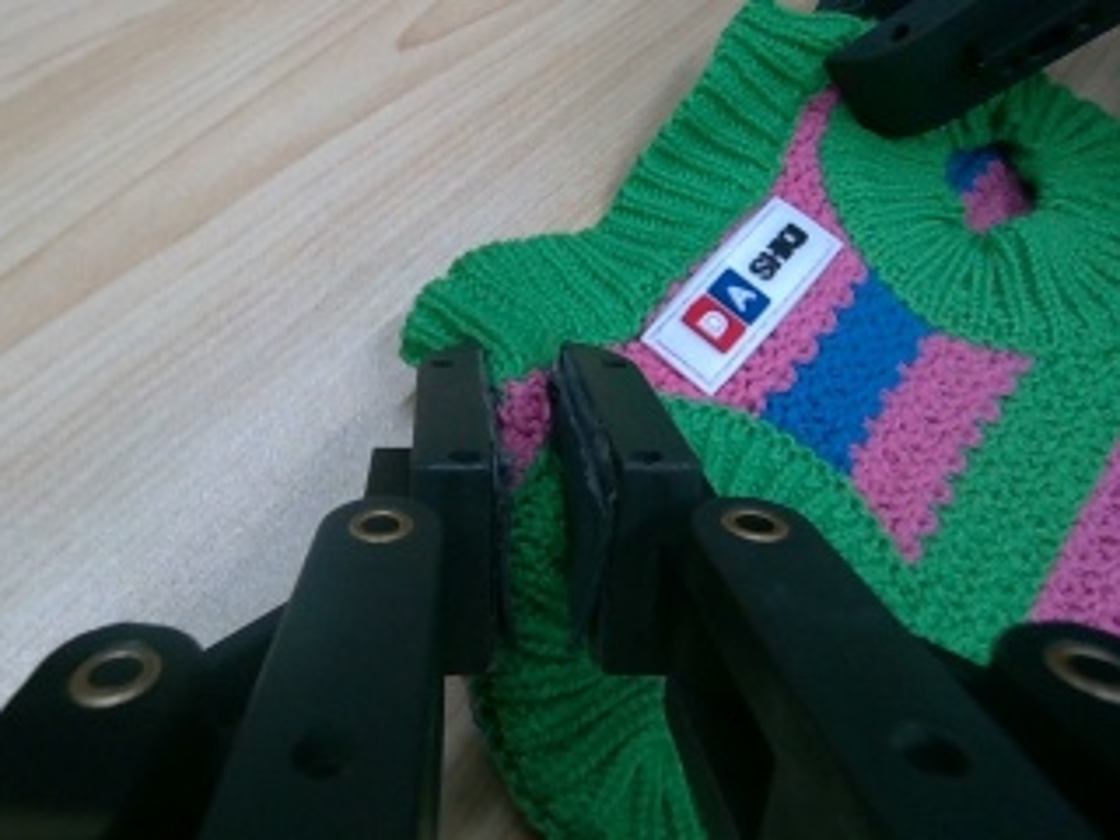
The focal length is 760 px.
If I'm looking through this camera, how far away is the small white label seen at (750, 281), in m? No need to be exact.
Roughly 0.12 meters from the viewpoint.
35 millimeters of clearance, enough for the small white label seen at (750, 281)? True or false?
true
